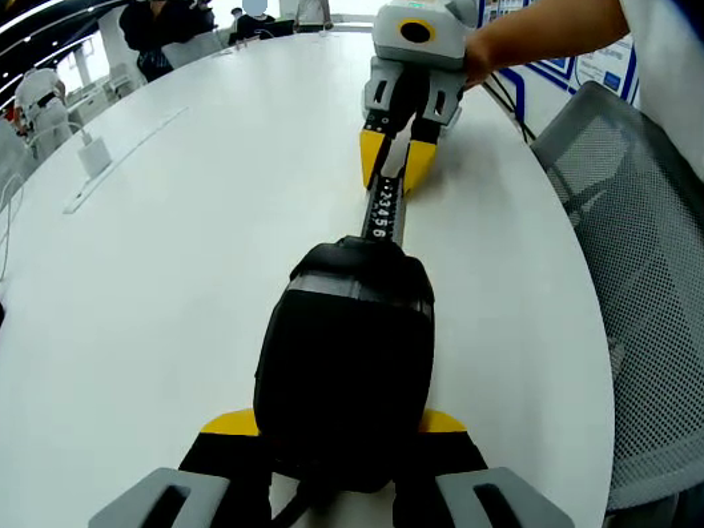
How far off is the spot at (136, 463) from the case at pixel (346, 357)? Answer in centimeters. 14.8 centimeters
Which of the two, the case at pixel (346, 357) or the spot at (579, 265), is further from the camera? the spot at (579, 265)
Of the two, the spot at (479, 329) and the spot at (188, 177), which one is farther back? the spot at (188, 177)
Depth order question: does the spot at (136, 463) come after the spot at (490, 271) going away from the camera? no
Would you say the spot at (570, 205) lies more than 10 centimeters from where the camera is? yes
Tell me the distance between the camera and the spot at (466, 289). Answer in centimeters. 16.9 centimeters
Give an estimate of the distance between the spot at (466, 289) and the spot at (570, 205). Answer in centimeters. 23.0 centimeters
